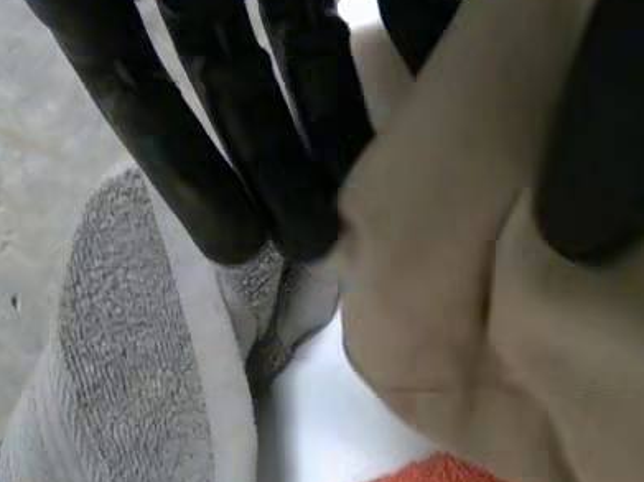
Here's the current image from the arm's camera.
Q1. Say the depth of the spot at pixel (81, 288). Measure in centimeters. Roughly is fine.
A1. ~26 cm

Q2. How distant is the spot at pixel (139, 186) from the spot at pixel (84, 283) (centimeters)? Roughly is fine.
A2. ~4 cm

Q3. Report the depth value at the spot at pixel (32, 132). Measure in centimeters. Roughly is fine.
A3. ~46 cm

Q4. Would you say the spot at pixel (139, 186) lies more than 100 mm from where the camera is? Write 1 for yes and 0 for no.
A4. 1

